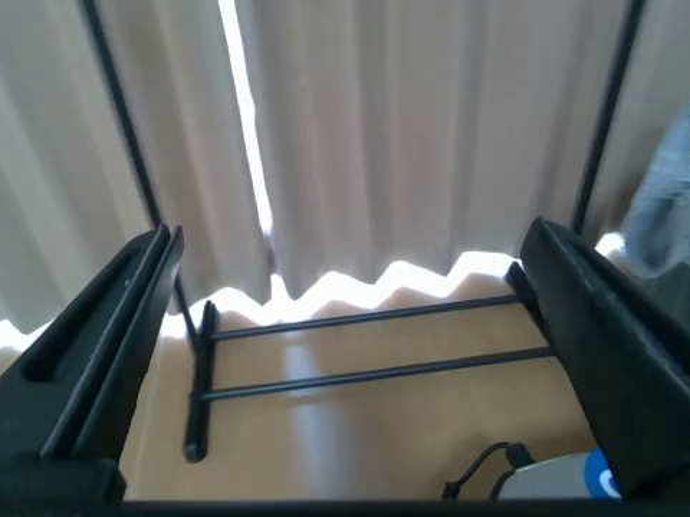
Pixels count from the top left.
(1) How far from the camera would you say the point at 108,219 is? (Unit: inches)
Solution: Close to 38.0 in.
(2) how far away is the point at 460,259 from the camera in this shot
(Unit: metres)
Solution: Estimated at 1.162 m.
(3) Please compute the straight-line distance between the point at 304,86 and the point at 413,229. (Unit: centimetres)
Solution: Somewhere around 40.9 cm.
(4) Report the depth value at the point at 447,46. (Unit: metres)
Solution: 0.831 m, roughly.
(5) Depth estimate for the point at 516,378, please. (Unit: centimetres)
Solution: Close to 92.7 cm.
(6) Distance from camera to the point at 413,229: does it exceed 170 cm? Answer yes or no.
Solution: No
